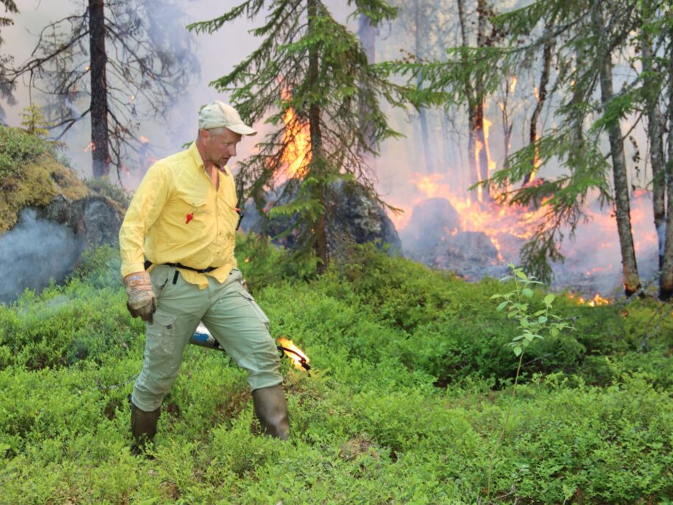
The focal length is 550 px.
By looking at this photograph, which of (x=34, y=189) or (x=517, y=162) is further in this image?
(x=34, y=189)

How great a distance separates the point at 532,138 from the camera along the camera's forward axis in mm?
14623

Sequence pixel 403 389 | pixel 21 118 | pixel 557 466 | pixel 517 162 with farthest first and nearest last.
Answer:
pixel 21 118 > pixel 517 162 > pixel 403 389 > pixel 557 466

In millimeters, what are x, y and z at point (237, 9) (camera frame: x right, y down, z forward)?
(-1635, -4008, 9037)

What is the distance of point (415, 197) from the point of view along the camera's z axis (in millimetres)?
27845

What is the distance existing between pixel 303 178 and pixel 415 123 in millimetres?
33551

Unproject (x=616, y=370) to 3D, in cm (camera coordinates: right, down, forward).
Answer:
(255, 108, 504)

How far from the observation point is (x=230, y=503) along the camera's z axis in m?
3.32

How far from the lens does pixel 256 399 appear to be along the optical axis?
4267mm

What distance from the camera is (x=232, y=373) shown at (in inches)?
215

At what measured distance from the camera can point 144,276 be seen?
152 inches

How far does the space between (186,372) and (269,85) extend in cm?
535

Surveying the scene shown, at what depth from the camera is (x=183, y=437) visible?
435cm

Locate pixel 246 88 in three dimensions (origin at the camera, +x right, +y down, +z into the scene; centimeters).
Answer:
(-138, -252, 844)

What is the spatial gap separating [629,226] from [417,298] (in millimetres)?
4801

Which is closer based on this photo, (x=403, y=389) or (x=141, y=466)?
(x=141, y=466)

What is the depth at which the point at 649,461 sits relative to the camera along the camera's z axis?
3710 mm

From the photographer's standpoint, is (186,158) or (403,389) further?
(403,389)

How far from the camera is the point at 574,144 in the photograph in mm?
6760

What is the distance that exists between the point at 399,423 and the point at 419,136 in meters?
40.2

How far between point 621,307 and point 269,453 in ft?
17.3

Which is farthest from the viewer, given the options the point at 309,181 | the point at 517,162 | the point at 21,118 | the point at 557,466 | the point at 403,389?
the point at 21,118

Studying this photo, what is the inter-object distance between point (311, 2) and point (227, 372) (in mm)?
6240
